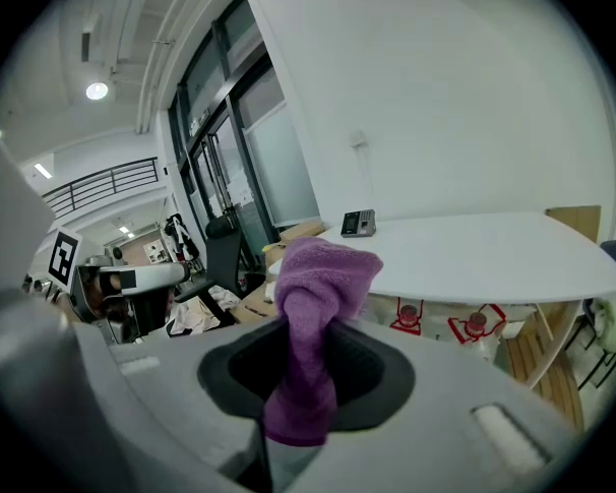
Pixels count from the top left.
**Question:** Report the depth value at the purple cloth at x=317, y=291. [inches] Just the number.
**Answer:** 3.8

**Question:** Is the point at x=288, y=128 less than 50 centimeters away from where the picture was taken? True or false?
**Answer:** False.

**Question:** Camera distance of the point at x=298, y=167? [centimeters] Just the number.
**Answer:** 139.7

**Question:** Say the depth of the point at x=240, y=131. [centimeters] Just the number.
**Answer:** 151.4

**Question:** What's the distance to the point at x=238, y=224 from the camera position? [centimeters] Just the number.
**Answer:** 232.6

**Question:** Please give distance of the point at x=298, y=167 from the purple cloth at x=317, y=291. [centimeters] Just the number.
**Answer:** 153.2

